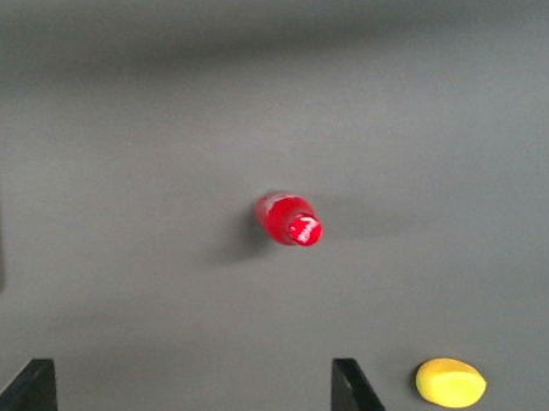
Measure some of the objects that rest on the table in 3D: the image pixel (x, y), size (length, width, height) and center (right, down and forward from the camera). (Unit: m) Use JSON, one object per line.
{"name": "red bottle", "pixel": [288, 218], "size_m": [0.045, 0.039, 0.192], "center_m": [0.007, 0.010, 0.503]}
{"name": "yellow lemon", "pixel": [449, 383], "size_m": [0.077, 0.050, 0.044], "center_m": [0.220, 0.225, 0.631]}

